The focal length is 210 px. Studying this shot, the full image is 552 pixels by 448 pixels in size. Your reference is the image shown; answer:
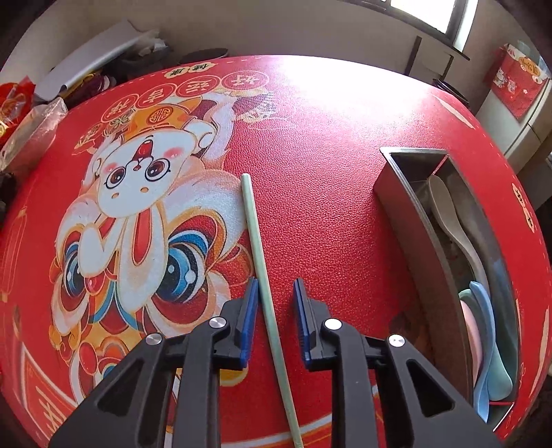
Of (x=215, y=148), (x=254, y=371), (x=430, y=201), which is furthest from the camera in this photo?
(x=215, y=148)

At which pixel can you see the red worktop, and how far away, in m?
[345, 193], 0.166 m

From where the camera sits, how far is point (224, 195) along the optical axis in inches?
6.36

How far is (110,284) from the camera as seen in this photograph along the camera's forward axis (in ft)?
0.41

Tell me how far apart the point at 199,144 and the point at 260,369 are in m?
0.20

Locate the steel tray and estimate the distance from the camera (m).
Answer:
[411, 221], 0.126 m

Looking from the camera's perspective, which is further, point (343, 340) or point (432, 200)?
point (432, 200)

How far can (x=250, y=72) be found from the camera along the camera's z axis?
275 mm

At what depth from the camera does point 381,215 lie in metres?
0.16

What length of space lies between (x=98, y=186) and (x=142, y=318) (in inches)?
6.00

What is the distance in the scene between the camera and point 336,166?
0.18 metres

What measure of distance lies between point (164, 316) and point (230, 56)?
45.84 inches

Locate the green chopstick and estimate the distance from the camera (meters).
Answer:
[257,241], 0.141 meters

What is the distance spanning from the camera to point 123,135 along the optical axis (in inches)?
7.97

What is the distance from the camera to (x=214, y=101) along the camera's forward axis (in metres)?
0.23

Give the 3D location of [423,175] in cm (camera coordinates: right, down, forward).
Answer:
(14.4, -5.2, 16.4)

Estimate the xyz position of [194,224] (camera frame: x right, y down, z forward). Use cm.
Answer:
(-5.9, -0.3, 14.9)

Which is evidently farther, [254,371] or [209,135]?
[209,135]

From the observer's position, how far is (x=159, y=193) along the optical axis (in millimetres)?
161

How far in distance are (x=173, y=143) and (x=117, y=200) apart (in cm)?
8.1
